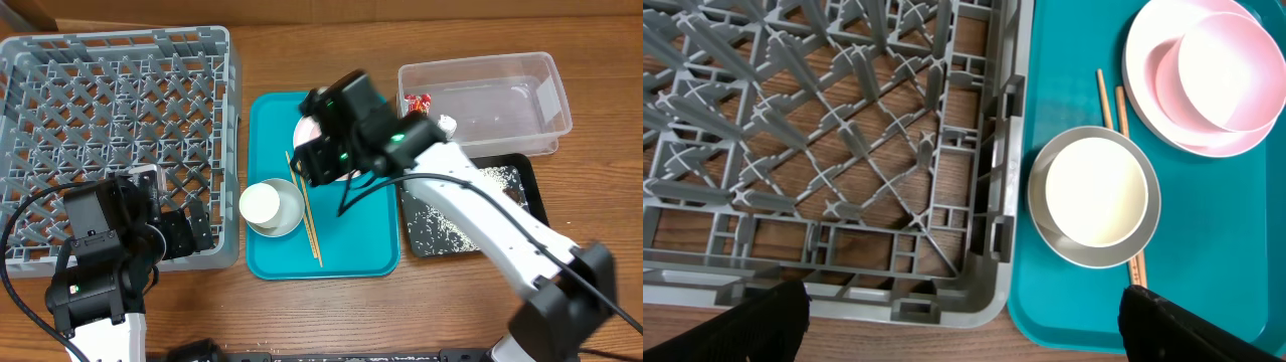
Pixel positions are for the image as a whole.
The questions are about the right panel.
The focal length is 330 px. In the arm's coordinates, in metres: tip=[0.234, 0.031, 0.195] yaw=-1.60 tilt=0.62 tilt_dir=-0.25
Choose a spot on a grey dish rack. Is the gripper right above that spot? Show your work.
Grey dish rack: pixel (944, 292)
Where the gripper would land: (929, 251)
Gap right in the image ≈ 0.010 m
Gap up in the image ≈ -0.026 m
Image right, in the arm's axes = (cos(yaw), sin(yaw)) = (cos(-1.60), sin(-1.60)) = (-0.029, -1.000)
Image up, in the arm's axes = (-sin(yaw), cos(yaw)) = (1.000, -0.029)
Move = gap right × image right + gap up × image up = 0.010 × (-0.029, -1.000) + (-0.026) × (1.000, -0.029) = (-0.026, -0.009) m
Target = tip + move = (0.234, 0.031) + (-0.026, -0.009) = (0.208, 0.022) m
Distance to move = √((-0.026)² + (-0.009)²) = 0.028 m
Lined up (within 0.02 m)? 0.028 ≥ 0.02, so no
